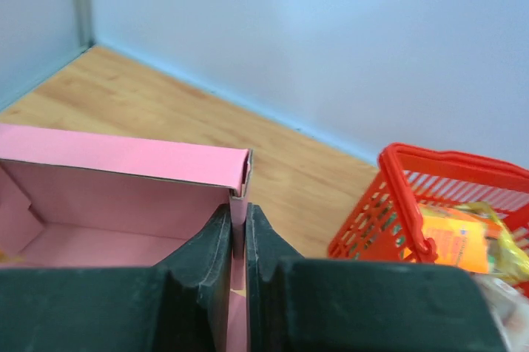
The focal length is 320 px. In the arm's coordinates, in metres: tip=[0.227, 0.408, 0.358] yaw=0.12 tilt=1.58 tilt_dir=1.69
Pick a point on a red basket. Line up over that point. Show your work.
Red basket: at (425, 177)
Where the gripper would land: (223, 214)
Offset right in the image ≈ 0.315 m
Offset up in the image ≈ 0.202 m
Image right, in the arm's axes = (cos(yaw), sin(yaw)) = (cos(0.12), sin(0.12)) = (0.993, 0.120)
Image up, in the arm's axes = (-sin(yaw), cos(yaw)) = (-0.120, 0.993)
Move = offset right × image right + offset up × image up = 0.315 × (0.993, 0.120) + 0.202 × (-0.120, 0.993) = (0.289, 0.238) m
Target = tip + move = (0.227, 0.408) + (0.289, 0.238) = (0.516, 0.646) m
Distance to move = √(0.289² + 0.238²) = 0.374 m
Lined up before the move (within 0.02 m)? 0.374 ≥ 0.02, so no
